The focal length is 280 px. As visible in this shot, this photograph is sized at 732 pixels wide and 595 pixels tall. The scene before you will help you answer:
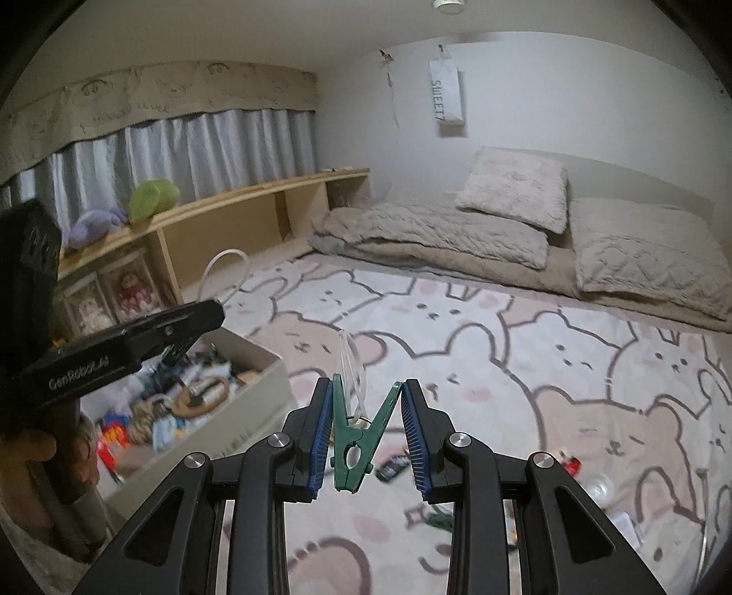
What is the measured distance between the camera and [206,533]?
0.047 metres

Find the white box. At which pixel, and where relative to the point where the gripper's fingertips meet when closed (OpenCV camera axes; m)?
[256,398], offset (-0.141, 0.068, 0.196)

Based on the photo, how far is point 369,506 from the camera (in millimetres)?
270

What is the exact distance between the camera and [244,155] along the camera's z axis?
1.023 meters

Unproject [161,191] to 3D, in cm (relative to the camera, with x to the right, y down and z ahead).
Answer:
(-52.6, -31.3, 52.3)

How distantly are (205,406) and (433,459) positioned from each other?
327 millimetres

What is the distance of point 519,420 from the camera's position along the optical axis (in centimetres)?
34.9

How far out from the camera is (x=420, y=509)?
0.259m

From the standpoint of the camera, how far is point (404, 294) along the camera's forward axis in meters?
0.740

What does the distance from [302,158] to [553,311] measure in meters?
1.341

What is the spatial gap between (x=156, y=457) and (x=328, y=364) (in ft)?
1.183

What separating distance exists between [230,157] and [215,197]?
1.447 feet

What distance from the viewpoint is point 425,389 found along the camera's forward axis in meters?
0.443

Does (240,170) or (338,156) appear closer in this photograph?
(240,170)

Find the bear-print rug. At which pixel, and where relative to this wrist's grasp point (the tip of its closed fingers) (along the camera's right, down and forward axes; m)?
(503, 357), offset (0.246, 0.042, 0.345)

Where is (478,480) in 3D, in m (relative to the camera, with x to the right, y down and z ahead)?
(0.028, 0.043, 0.060)

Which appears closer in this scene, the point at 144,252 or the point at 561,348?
the point at 561,348

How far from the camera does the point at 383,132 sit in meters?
1.151

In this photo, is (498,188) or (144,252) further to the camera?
(498,188)
